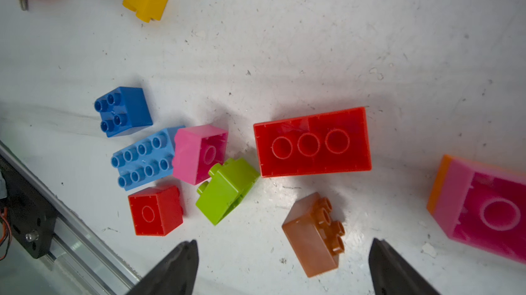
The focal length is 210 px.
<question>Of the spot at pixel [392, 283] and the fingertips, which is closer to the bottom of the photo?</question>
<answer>the spot at pixel [392, 283]</answer>
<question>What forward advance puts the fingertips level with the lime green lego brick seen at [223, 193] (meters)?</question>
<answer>0.037 meters</answer>
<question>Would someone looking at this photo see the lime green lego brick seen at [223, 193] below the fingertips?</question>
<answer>no</answer>
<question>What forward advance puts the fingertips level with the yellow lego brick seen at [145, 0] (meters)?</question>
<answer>0.112 meters</answer>
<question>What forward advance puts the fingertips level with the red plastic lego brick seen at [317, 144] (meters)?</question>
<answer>0.042 meters</answer>
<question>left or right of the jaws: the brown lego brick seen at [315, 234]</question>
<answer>right</answer>
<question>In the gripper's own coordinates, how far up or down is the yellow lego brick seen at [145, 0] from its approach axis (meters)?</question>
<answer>up 0.100 meters</answer>
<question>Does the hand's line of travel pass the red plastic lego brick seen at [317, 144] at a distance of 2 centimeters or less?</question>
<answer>no</answer>
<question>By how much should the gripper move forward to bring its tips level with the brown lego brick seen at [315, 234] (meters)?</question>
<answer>0.017 meters</answer>
